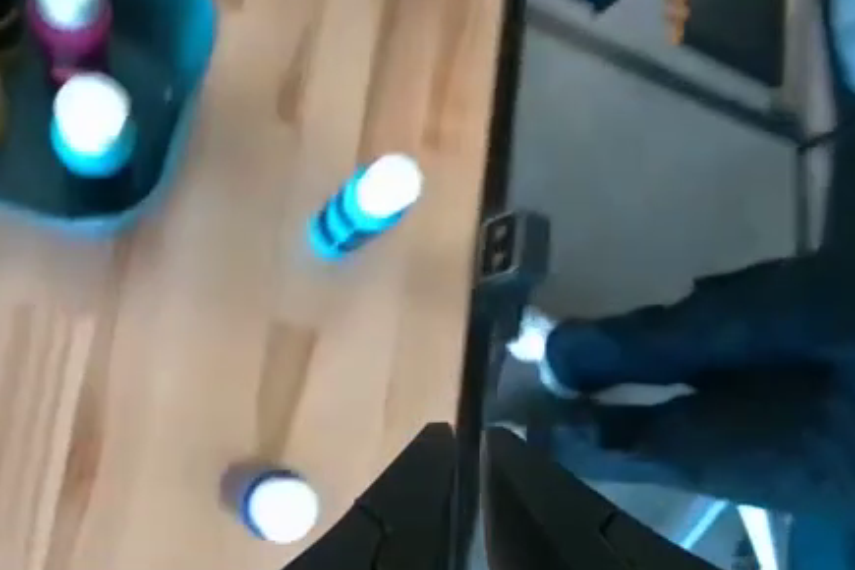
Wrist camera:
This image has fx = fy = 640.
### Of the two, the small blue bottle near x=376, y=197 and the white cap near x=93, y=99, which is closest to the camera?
The white cap, it seems.

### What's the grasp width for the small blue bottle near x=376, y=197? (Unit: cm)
Probably around 3.3 centimetres.

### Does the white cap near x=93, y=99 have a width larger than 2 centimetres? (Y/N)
Y

